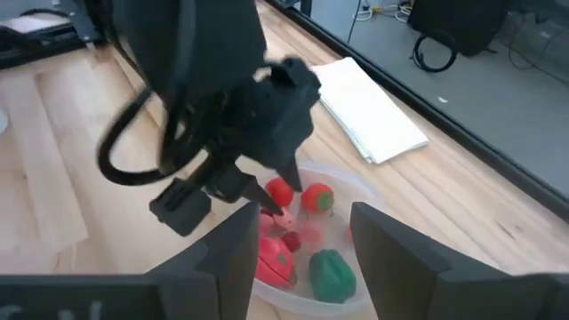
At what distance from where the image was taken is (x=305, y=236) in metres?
0.352

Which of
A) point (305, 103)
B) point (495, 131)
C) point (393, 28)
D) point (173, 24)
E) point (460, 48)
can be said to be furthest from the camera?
point (393, 28)

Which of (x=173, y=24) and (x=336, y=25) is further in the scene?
(x=336, y=25)

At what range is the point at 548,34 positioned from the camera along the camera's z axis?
229.7 centimetres

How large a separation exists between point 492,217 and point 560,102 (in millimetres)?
2125

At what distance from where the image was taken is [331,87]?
0.520 meters

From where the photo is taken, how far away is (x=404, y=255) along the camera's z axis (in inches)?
2.72

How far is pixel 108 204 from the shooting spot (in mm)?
371

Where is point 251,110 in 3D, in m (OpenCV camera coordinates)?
(-0.021, -0.033, 0.192)

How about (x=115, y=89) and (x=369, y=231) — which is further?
(x=115, y=89)

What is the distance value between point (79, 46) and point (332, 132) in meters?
0.517

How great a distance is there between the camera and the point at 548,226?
38.5 centimetres

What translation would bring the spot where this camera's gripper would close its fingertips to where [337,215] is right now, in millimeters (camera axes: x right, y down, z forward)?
(62, 53, 267)

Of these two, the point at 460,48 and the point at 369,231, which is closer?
the point at 369,231

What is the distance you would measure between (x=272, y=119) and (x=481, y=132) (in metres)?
1.866

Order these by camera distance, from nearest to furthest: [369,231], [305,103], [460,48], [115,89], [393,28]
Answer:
1. [369,231]
2. [305,103]
3. [115,89]
4. [460,48]
5. [393,28]

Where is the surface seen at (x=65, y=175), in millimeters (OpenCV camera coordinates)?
(-299, 20, 394)

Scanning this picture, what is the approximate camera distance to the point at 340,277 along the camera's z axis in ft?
0.932

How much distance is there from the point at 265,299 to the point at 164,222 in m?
0.149

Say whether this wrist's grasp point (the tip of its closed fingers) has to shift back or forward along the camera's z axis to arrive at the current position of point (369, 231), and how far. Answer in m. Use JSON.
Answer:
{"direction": "back", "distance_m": 0.021}

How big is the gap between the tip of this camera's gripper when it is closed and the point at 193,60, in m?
0.084

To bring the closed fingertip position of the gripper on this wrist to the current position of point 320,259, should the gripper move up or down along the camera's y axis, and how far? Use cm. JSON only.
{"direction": "down", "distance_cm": 8.6}

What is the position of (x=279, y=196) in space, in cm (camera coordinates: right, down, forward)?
(-0.3, 4.4, 35.0)

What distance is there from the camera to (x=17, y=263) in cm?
32.3

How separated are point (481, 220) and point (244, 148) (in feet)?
1.166

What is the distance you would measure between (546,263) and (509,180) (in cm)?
12.3

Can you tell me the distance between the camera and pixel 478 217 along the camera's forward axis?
388 mm
